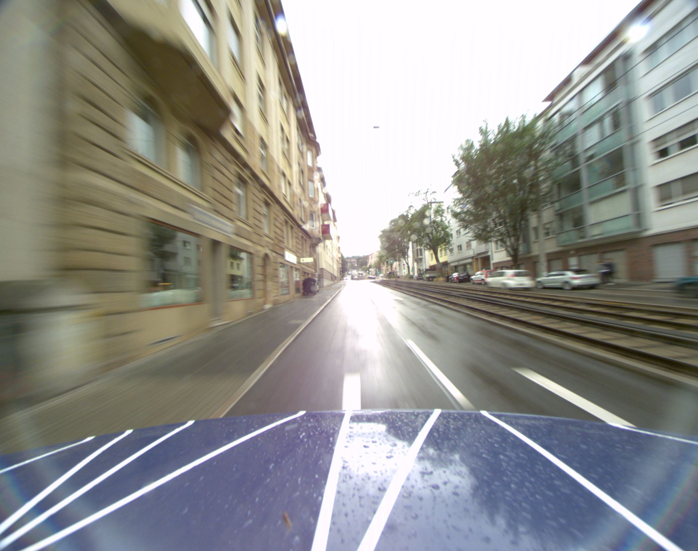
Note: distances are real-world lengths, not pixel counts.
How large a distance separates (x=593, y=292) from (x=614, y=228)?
5666 mm

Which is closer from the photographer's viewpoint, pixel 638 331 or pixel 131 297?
pixel 131 297

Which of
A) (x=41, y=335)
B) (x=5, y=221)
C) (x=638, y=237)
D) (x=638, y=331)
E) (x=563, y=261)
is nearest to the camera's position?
(x=41, y=335)

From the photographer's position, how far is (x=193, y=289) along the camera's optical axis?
736cm

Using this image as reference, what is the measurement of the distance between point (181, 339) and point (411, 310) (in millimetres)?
9316

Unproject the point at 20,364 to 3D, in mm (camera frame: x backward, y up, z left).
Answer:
(-3291, -1122, 4125)

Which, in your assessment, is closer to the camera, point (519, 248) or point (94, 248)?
point (94, 248)

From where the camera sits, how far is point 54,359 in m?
3.58

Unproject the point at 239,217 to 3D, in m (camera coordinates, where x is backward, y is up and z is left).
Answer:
(-11.42, 2.50, 4.74)

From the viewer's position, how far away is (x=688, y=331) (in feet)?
20.4

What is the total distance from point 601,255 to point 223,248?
2577 cm

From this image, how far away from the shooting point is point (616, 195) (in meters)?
17.9

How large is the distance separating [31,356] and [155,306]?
2.44 meters

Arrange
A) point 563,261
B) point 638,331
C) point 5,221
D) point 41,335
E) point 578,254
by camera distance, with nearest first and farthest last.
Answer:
1. point 41,335
2. point 5,221
3. point 638,331
4. point 578,254
5. point 563,261

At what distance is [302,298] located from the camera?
786 inches

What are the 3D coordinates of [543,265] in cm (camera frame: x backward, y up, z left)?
(-2194, 78, -1623)

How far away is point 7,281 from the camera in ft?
13.7

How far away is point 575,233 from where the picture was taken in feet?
70.3

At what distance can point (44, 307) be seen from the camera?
144 inches

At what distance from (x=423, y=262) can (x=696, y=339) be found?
2615 inches

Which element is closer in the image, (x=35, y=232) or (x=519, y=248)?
(x=35, y=232)

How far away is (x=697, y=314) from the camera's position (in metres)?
7.73

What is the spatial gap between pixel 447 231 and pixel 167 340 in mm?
41255
